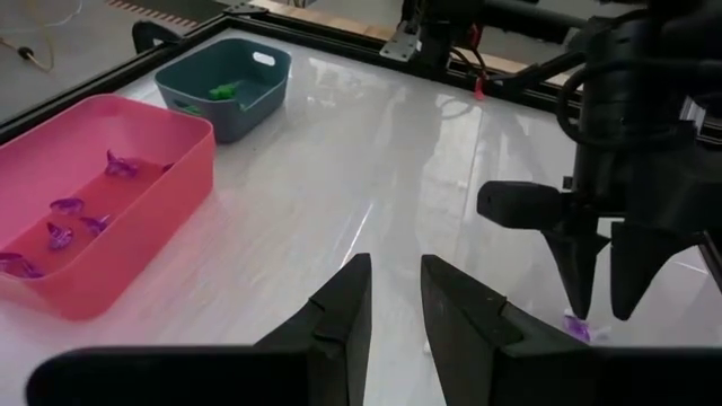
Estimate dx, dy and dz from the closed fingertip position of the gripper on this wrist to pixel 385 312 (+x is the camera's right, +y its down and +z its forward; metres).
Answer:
(0.007, 0.066, 0.182)

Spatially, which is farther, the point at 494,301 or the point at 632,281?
the point at 632,281

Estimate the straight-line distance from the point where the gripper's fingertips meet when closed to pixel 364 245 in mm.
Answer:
230

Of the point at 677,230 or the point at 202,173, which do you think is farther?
the point at 202,173

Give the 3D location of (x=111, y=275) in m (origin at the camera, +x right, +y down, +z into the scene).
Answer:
(-0.179, 0.049, 0.256)

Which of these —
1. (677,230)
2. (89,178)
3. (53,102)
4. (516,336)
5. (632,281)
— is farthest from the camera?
(53,102)

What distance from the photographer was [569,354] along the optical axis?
1.62 inches

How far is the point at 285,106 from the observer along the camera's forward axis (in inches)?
19.19

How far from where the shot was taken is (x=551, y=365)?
44 millimetres

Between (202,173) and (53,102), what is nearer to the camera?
(202,173)

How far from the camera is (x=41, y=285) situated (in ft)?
0.689

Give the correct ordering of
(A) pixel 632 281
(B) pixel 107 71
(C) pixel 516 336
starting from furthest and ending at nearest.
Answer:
(B) pixel 107 71 > (A) pixel 632 281 > (C) pixel 516 336

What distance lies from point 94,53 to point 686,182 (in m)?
2.818

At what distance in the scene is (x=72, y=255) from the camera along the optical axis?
0.947ft

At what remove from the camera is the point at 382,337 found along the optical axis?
277 mm

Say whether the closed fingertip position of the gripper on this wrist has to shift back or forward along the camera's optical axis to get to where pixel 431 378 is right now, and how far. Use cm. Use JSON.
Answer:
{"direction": "forward", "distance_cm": 15.1}

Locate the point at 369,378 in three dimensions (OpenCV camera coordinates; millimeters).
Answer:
(4, 120, 255)

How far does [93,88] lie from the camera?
0.436 meters

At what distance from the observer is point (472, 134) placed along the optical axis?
19.57 inches

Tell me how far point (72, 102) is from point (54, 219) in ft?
0.606

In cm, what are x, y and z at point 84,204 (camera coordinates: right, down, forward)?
(-25.1, -0.2, 32.4)

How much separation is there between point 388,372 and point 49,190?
1.055 feet

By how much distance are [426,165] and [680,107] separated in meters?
0.249

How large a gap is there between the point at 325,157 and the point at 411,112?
16.4 cm

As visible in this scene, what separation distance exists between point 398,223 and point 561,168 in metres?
0.254

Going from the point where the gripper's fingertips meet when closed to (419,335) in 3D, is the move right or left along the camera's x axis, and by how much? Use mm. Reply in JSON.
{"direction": "right", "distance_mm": 32}

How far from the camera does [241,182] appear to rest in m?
0.376
